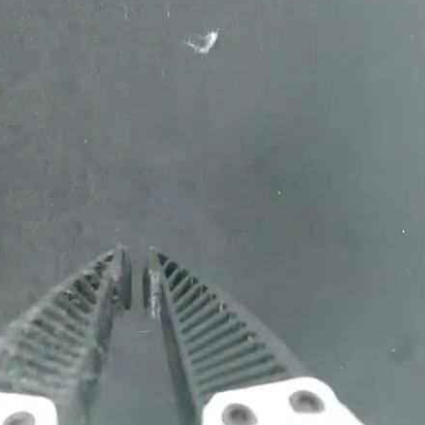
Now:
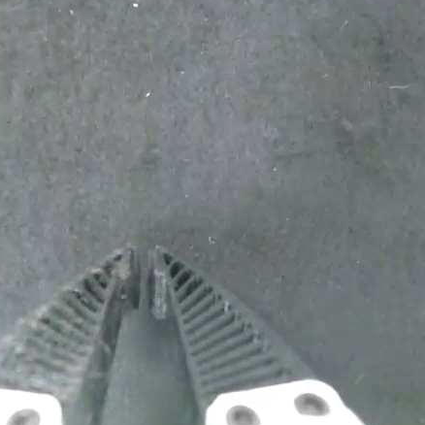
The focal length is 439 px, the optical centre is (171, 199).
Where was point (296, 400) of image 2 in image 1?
on the gripper
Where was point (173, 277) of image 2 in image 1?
moved
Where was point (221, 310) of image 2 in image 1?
moved
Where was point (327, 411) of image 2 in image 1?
on the gripper
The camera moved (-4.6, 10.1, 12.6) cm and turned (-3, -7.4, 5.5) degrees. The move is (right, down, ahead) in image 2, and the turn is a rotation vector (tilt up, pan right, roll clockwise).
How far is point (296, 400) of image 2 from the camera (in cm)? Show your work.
Match in image 1: it moves with the camera, so can't triangulate
Estimated depth ≈ 7.8 cm
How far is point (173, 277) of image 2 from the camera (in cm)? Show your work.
Match in image 1: it moved, so can't triangulate
Estimated depth ≈ 12.2 cm
